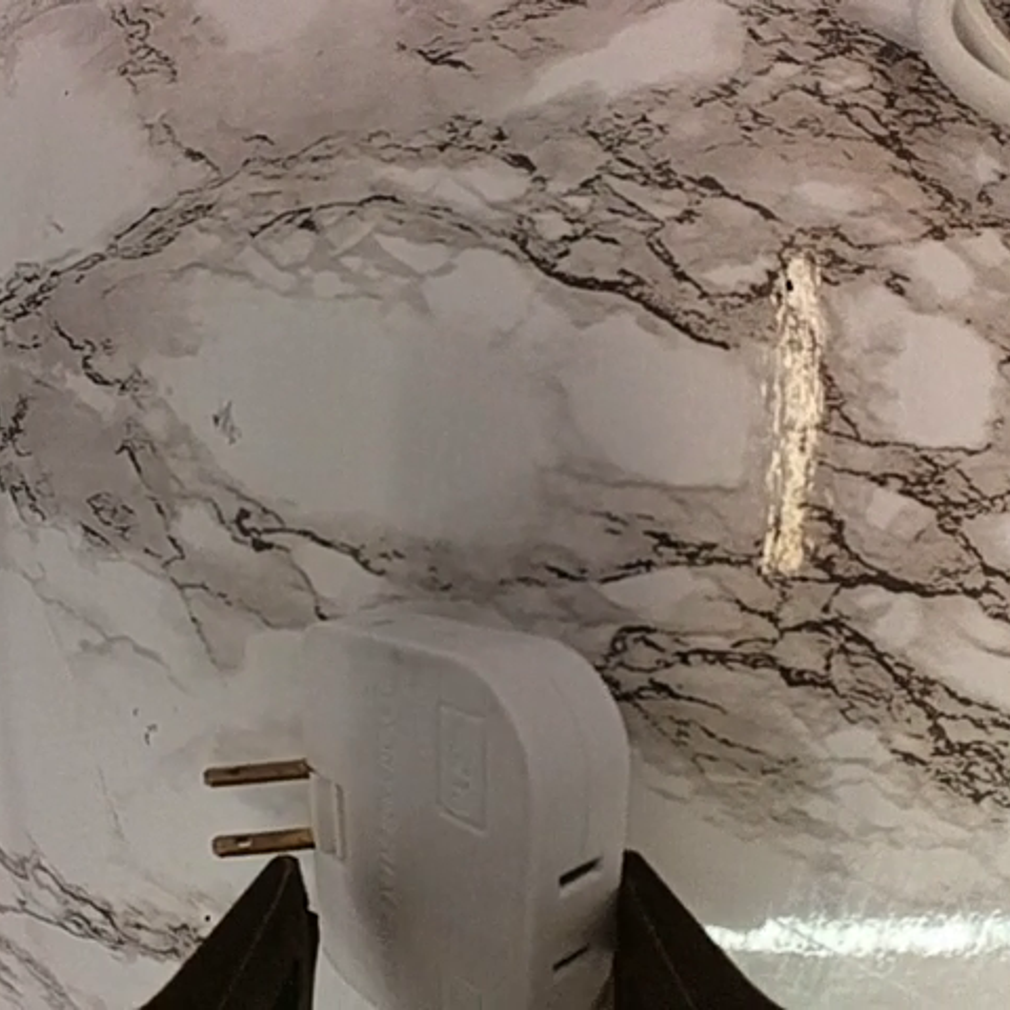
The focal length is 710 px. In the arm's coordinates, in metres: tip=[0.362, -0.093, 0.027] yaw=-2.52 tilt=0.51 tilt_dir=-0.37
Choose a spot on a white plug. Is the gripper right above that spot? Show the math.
White plug: pixel (466, 762)
Where the gripper would land: (455, 888)
Error right in the image ≈ 0.006 m
Error up in the image ≈ 0.025 m
Image right, in the arm's axes = (cos(yaw), sin(yaw)) = (cos(-2.52), sin(-2.52)) = (-0.813, -0.582)
Image up, in the arm's axes = (-sin(yaw), cos(yaw)) = (0.582, -0.813)
Move = error right * image right + error up * image up = 0.006 * (-0.813, -0.582) + 0.025 * (0.582, -0.813) = (0.010, -0.024) m
New position = tip + move = (0.362, -0.093) + (0.010, -0.024) = (0.372, -0.117) m
Distance to move = sqrt(0.010^2 + (-0.024)^2) = 0.026 m
Lined up (within 0.02 m)? 0.026 >= 0.02, so no
